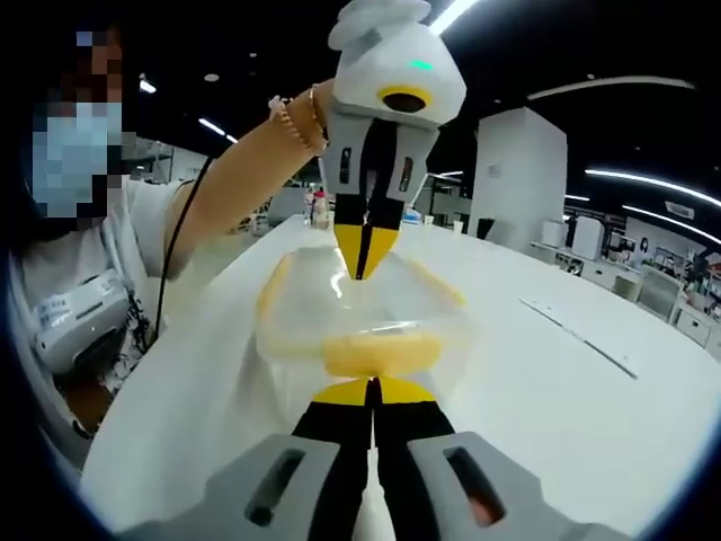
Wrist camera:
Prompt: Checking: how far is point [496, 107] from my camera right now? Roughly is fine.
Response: Approximately 249 centimetres.

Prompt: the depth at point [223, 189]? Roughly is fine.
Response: That's 21 centimetres.

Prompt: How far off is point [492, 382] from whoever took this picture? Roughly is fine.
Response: It's roughly 19 centimetres from the lens.

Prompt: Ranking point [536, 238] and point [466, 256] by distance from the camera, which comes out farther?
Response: That's point [536, 238].

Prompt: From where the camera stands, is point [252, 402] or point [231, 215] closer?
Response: I'd say point [252, 402].

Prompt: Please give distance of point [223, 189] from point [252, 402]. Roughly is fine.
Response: Roughly 22 centimetres.

